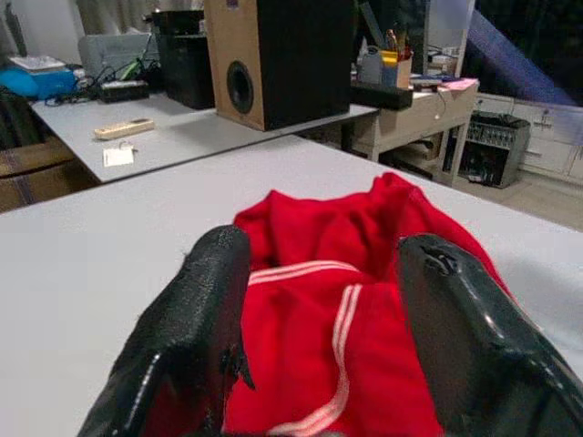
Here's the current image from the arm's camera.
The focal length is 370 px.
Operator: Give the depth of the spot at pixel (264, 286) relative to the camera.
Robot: 31.8 centimeters.
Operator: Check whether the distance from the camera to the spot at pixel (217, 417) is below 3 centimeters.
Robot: No.
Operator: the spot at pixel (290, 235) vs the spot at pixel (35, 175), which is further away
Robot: The spot at pixel (35, 175).
